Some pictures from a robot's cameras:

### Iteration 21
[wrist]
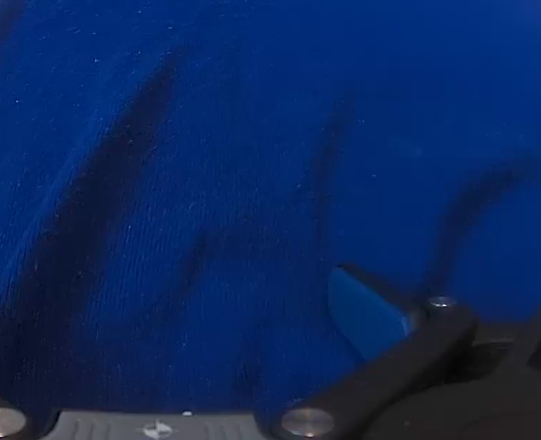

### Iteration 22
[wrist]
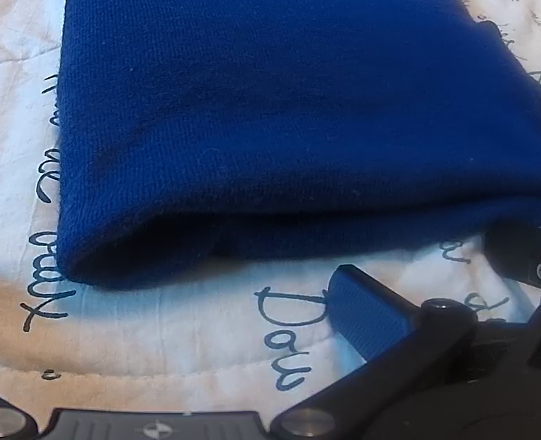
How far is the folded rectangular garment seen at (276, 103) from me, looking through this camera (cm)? approximately 17.4 cm
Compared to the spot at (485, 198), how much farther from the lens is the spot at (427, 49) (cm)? approximately 3.0 cm
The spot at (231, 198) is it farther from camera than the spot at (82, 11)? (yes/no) no
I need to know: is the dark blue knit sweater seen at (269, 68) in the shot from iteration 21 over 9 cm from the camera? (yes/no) yes
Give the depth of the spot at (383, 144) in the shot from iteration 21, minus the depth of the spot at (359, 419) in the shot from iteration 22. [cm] 13.1 cm
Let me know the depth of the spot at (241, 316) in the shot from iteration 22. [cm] approximately 14.9 cm
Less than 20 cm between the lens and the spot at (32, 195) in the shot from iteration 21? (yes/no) yes
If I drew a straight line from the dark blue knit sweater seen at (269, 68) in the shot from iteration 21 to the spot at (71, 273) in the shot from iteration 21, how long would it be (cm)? approximately 12.7 cm
